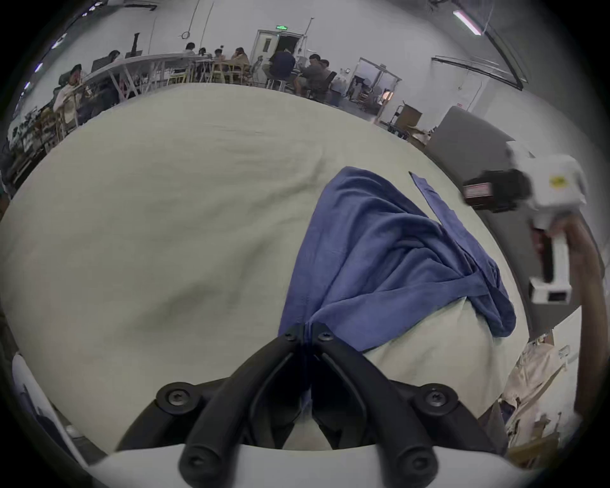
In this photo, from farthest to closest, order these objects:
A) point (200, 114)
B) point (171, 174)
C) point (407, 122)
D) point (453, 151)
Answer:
point (407, 122) → point (453, 151) → point (200, 114) → point (171, 174)

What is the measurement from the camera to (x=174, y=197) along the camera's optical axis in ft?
0.575

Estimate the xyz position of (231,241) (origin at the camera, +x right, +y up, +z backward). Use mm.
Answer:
(-71, 3, -165)

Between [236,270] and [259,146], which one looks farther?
[259,146]

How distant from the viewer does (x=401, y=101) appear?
4889mm

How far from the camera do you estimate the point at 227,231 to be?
6.72 inches

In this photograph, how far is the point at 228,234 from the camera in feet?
0.557

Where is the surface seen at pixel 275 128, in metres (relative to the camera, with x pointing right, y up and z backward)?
(-0.074, 0.289, -0.386)

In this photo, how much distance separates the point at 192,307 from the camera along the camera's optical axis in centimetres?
11.9

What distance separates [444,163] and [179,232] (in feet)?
4.762

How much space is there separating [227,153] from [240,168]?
5.5 cm

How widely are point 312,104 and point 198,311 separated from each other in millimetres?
1102

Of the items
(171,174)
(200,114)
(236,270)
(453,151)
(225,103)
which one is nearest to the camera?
(236,270)

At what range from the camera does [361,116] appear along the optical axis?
4798 mm

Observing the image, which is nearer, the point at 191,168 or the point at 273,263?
the point at 273,263

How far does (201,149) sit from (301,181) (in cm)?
18.6

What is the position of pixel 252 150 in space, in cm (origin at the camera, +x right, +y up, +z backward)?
(-9.4, 16.6, -28.4)

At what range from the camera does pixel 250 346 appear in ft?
0.387

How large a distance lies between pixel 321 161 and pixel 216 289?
29.7 centimetres

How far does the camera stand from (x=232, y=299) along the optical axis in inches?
5.27

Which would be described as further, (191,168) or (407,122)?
(407,122)

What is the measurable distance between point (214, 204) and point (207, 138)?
0.199m

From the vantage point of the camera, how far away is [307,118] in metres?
0.534
